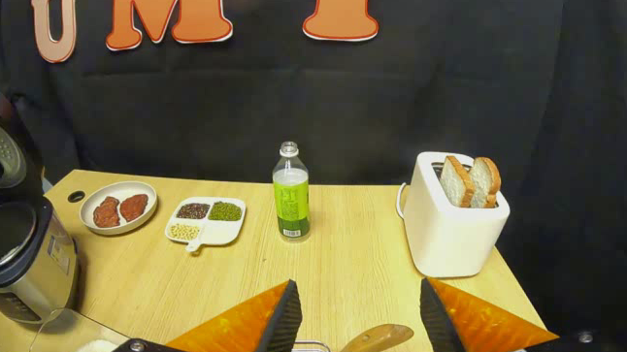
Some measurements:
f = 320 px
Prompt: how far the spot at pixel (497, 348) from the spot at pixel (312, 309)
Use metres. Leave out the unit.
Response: 0.377

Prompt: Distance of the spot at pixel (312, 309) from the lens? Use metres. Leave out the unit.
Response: 0.413

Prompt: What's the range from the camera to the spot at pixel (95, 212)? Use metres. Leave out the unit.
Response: 0.589

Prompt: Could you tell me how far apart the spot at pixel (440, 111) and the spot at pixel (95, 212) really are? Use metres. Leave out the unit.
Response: 0.847

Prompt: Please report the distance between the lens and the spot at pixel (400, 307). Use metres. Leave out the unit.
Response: 0.402

